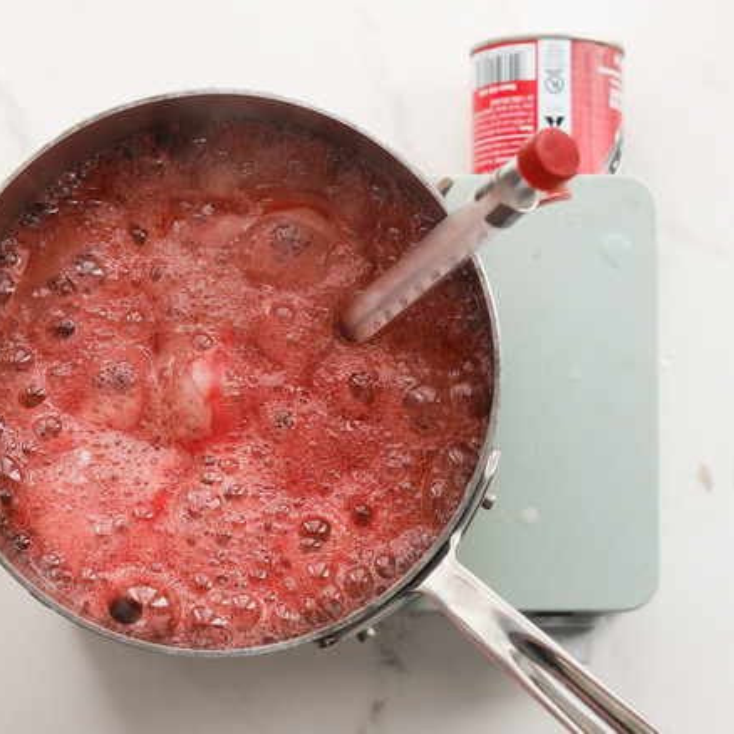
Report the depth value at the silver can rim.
It's about 25.1 inches away.
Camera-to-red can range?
25.2 inches or so.
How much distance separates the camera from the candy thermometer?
About 20.0 inches.
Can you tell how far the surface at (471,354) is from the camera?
Its depth is about 22.5 inches.
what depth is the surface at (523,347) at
Around 24.8 inches.
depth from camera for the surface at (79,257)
It's 23.0 inches away.
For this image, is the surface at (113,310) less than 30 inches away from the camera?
yes
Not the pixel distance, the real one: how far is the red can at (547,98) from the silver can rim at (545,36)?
It's about 1.2 inches.
